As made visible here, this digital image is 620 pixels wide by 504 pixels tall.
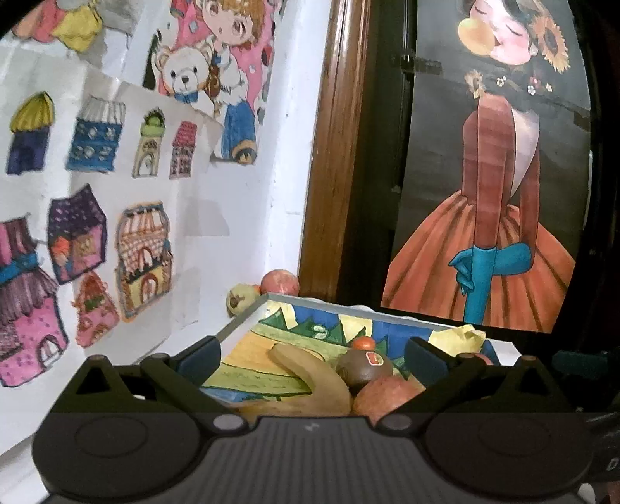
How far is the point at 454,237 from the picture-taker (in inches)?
25.79

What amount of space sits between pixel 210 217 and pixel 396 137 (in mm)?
506

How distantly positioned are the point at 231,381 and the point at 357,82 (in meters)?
0.502

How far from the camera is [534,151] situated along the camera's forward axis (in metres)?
0.542

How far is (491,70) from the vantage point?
511mm

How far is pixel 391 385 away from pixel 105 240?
0.843ft

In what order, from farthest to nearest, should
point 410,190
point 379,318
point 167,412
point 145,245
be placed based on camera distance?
1. point 410,190
2. point 379,318
3. point 145,245
4. point 167,412

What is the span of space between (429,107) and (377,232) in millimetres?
350

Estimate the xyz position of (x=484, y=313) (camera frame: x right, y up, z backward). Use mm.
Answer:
(473, -122, -681)

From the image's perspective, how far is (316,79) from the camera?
0.444 meters

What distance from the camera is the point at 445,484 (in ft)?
0.112

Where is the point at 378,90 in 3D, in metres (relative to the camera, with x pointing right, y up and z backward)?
(0.165, 0.443, -0.599)

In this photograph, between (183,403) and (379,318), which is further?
(379,318)

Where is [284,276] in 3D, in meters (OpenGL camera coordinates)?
(-0.047, -0.011, -0.480)

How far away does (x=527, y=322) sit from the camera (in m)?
0.661

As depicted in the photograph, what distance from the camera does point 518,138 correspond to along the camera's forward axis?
1.789ft

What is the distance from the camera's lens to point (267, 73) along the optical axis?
0.374m

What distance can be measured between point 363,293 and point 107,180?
66.0cm

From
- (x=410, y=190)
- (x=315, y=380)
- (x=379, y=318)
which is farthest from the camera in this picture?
(x=410, y=190)

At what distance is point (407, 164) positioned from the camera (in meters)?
0.636

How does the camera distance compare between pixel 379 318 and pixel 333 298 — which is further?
pixel 333 298

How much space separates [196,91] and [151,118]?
78 millimetres

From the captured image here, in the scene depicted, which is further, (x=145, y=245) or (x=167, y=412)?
(x=145, y=245)
